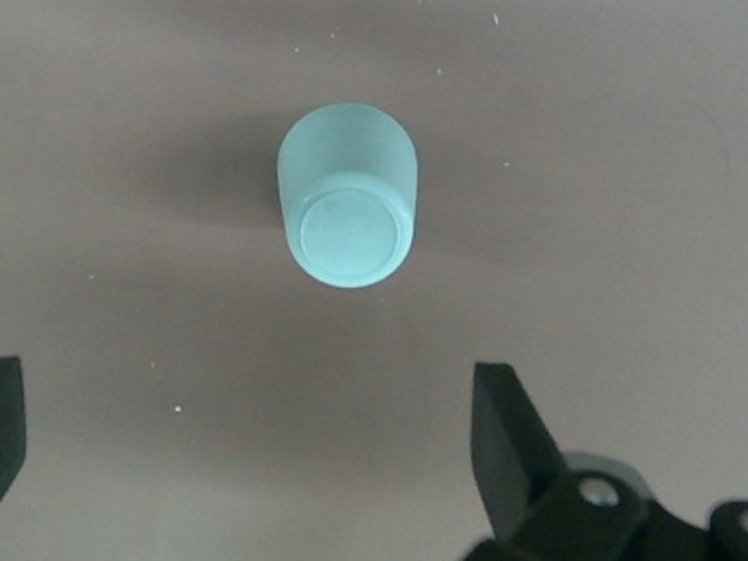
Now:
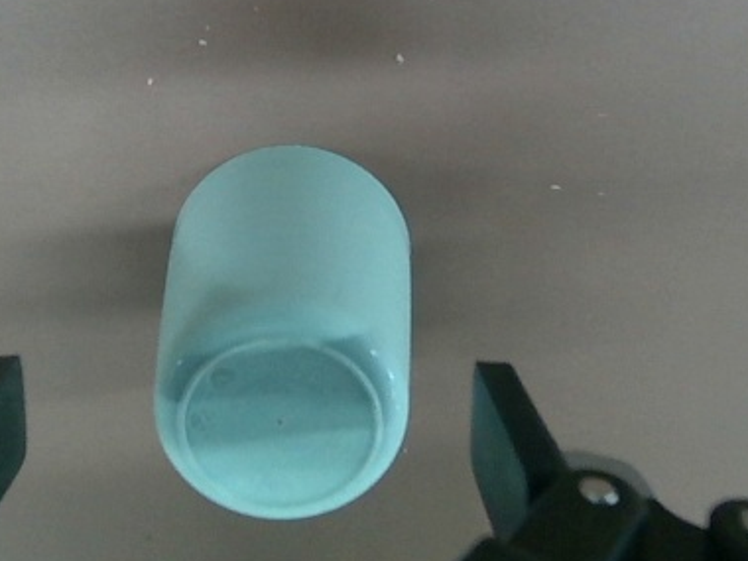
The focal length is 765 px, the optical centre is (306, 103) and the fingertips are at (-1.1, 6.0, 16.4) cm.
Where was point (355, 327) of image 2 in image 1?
[395, 194]
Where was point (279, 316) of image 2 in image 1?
[361, 181]
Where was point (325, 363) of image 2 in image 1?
[379, 207]
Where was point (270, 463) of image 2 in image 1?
[341, 252]
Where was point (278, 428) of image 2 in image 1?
[349, 235]
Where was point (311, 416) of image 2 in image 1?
[367, 232]
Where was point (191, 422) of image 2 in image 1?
[307, 225]
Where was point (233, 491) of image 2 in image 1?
[319, 265]
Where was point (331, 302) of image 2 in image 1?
[386, 180]
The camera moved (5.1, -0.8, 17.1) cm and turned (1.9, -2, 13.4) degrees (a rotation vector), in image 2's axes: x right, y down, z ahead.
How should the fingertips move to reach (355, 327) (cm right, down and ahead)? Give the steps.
Same point in image 1: (395, 194)
Lens distortion: small
Corrected for the turn = (395, 194) rotated by (-1.9, 2, -13.4) degrees = (444, 194)
Parallax in y = 194 - 327 = -133 px
Pixels from centre = 194 - 103 = 91 px
Depth = (focal length * move down - pixels from centre * move ahead) / parallax = (765 * (-0.8) - 91 * 17.1) / (-133) = (-612 - 1556.1) / (-133) = -2168.1 / (-133) = 16.3 cm
Right of the camera = (x - centre x) * depth / focal length = (355 - 306) * 16.3 / 765 = 1.0 cm
Down from the camera = (y - centre y) * depth / focal length = (327 - 103) * 16.3 / 765 = 4.8 cm
From the fingertips = (right, down, depth) - fingertips = (1.0, 4.8, 16.3) - (-1.1, 6.0, 16.4) = (2.1, -1.2, -0.1) cm
Between the fingers? maybe
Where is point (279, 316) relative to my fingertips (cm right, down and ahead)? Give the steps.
Same point in image 1: (361, 181)
Lens distortion: small
Corrected for the turn = (361, 181) rotated by (-1.9, 2, -13.4) degrees = (408, 189)
Parallax in x = 408 - 279 = 129 px
Pixels from centre = 408 - 306 = 102 px
Depth = (focal length * move right - pixels from centre * move ahead) / parallax = (765 * 5.1 - 102 * 17.1) / 129 = (3901.5 - 1744.2) / 129 = 2157.3 / 129 = 16.7 cm
Right of the camera = (x - centre x) * depth / focal length = (279 - 306) * 16.7 / 765 = -0.6 cm
Down from the camera = (y - centre y) * depth / focal length = (316 - 103) * 16.7 / 765 = 4.6 cm
From the fingertips = (right, down, depth) - fingertips = (-0.6, 4.6, 16.7) - (-1.1, 6.0, 16.4) = (0.5, -1.4, 0.3) cm
Between the fingers? maybe
